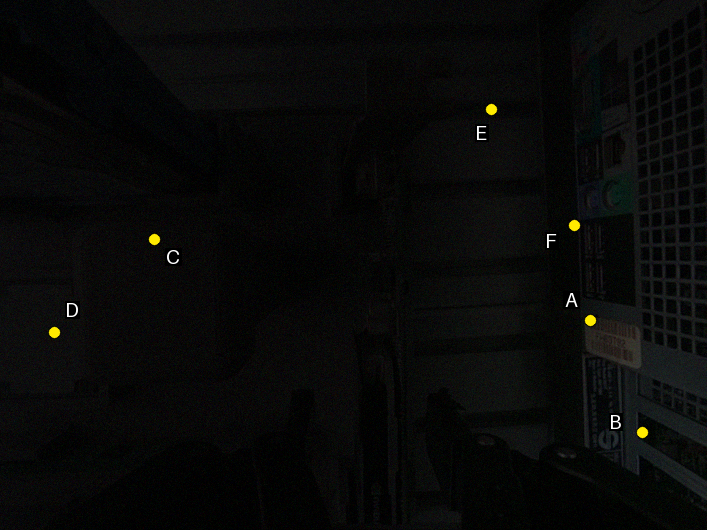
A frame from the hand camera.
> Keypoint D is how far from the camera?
19.4 cm
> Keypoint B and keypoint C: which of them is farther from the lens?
Keypoint B
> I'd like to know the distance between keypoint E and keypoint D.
23.4 cm
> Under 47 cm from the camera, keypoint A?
Yep
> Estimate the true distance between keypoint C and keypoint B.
22.5 cm
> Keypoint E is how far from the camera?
22.0 cm
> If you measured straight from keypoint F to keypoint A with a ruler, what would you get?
4.5 cm
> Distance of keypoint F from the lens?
20.4 cm
